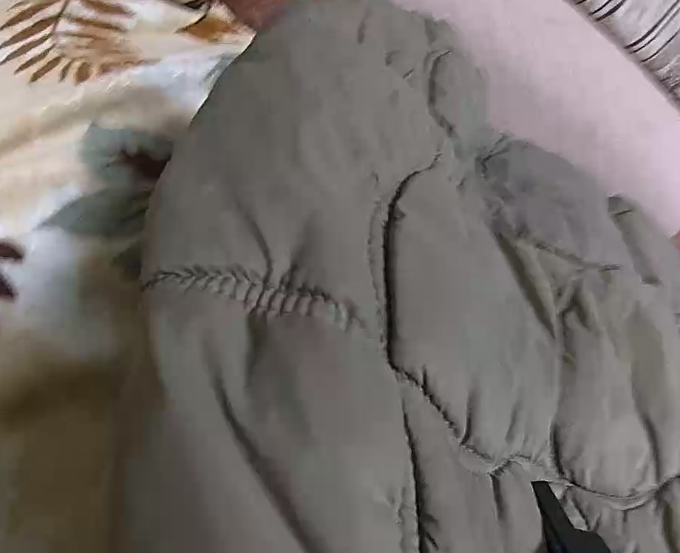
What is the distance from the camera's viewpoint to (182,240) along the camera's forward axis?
0.101 metres

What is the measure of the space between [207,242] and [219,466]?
52 mm

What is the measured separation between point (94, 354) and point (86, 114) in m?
0.150

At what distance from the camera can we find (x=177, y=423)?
73mm

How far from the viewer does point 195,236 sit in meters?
0.102

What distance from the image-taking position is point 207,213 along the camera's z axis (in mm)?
106

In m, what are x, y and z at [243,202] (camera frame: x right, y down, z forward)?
(-0.024, -0.019, 0.110)

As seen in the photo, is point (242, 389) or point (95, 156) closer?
point (242, 389)

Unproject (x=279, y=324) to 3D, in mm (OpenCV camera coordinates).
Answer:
(-12, 10, 93)

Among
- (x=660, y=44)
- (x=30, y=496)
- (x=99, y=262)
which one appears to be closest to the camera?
(x=30, y=496)

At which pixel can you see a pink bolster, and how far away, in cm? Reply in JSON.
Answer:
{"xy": [520, 63], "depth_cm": 43.4}

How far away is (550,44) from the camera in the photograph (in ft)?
1.410

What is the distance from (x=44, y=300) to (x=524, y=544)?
191 millimetres

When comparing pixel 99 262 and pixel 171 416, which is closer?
pixel 171 416

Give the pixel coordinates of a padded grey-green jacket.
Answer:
(409,285)

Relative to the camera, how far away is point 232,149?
0.385 feet

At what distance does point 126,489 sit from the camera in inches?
2.66

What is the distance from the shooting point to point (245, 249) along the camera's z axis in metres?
0.103

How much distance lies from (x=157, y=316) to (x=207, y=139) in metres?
0.055
